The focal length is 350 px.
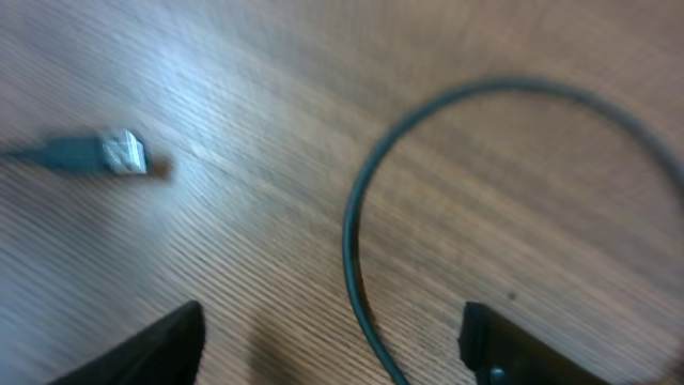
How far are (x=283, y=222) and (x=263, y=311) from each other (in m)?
0.03

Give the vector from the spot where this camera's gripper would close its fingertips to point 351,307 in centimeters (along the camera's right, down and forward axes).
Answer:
(0.5, 0.9, 3.5)

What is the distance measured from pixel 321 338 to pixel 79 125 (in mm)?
127

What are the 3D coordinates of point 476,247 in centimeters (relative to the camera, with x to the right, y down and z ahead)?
(5.4, 2.2, 13.6)

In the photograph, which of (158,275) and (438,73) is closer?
(158,275)

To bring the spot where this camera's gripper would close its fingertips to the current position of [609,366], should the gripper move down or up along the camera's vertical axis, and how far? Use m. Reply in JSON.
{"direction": "down", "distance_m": 0.031}

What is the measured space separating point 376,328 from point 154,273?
0.09m

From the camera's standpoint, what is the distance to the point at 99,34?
5.72 inches

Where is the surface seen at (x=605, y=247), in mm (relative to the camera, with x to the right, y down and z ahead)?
(108, 23, 139)

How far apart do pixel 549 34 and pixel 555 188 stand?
0.07 m

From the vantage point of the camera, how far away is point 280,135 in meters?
0.14

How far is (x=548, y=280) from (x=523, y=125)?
64mm

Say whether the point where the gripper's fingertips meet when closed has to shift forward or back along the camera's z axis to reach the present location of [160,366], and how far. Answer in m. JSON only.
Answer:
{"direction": "back", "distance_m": 0.023}

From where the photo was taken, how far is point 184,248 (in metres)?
0.13

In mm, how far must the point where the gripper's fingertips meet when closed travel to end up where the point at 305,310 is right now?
37

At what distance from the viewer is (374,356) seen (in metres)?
0.13

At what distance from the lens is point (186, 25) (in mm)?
148

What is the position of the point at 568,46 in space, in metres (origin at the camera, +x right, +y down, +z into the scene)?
(0.104, -0.066, 0.156)

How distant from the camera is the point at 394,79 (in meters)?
0.15

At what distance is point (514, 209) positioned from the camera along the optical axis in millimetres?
140

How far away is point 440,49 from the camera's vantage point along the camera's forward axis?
15.2 cm

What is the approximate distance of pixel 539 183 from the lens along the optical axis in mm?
143

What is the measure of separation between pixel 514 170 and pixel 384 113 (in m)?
0.06
